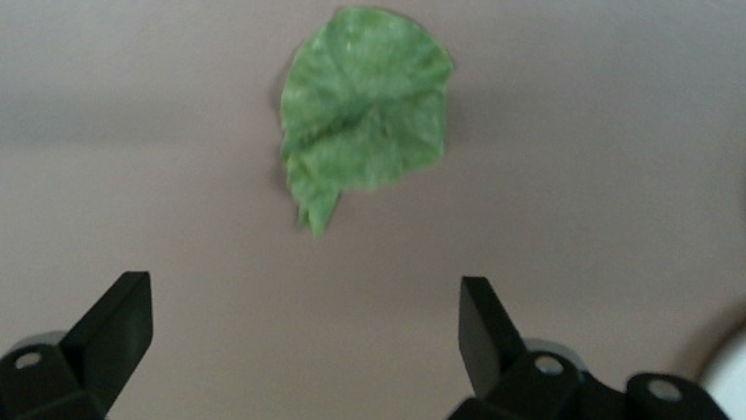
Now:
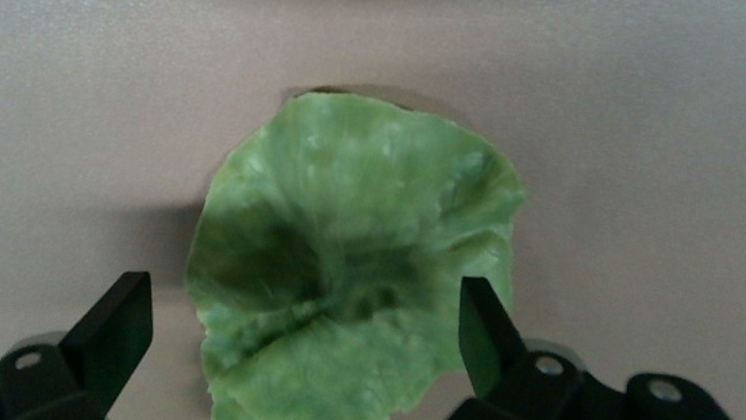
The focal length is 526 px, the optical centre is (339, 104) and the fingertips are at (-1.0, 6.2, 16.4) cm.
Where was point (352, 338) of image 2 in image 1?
[362, 136]
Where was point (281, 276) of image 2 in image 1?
[328, 102]
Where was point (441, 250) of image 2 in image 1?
[409, 94]
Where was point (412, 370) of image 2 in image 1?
[391, 160]
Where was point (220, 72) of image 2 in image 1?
[301, 2]
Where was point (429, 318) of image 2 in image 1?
[401, 130]
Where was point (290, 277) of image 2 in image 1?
[333, 103]
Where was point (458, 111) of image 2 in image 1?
[419, 23]
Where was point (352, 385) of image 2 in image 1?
[361, 162]
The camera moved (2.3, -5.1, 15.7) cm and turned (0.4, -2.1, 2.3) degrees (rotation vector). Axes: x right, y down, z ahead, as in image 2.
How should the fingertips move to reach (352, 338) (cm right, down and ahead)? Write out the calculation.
Same point in image 1: (362, 136)
Lens distortion: small
With the camera's turn undone = (362, 136) rotated by (-0.4, 2.1, -2.3) degrees = (383, 138)
Shift in y = 138 - 338 = -200 px
Pixels from centre = 138 - 104 = 34 px
Depth = (focal length · move down - pixels from centre · move ahead) / shift = (526 · (-5.1) - 34 · 15.7) / (-200) = (-2682.6 - 533.8) / (-200) = -3216.4 / (-200) = 16.1 cm
Right of the camera = (x - centre x) · depth / focal length = (352 - 339) · 16.1 / 526 = 0.4 cm
Down from the camera = (y - centre y) · depth / focal length = (338 - 104) · 16.1 / 526 = 7.2 cm
From the fingertips = (right, down, depth) - fingertips = (0.4, 7.2, 16.1) - (-1.0, 6.2, 16.4) = (1.4, 1.0, -0.3) cm
If I closed now, would that point be between the fingertips? yes
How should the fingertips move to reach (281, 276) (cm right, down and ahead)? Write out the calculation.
Same point in image 1: (328, 102)
Lens distortion: small
With the camera's turn undone = (328, 102) rotated by (-0.4, 2.1, -2.3) degrees = (347, 106)
Shift in y = 106 - 276 = -170 px
Pixels from centre = 106 - 104 = 2 px
Depth = (focal length · move down - pixels from centre · move ahead) / shift = (526 · (-5.1) - 2 · 15.7) / (-170) = (-2682.6 - 31.4) / (-170) = -2714 / (-170) = 16.0 cm
Right of the camera = (x - centre x) · depth / focal length = (281 - 339) · 16.0 / 526 = -1.8 cm
Down from the camera = (y - centre y) · depth / focal length = (276 - 104) · 16.0 / 526 = 5.2 cm
From the fingertips = (right, down, depth) - fingertips = (-1.8, 5.2, 16.0) - (-1.0, 6.2, 16.4) = (-0.8, -1.0, -0.4) cm
If I closed now, would that point be between the fingertips? maybe
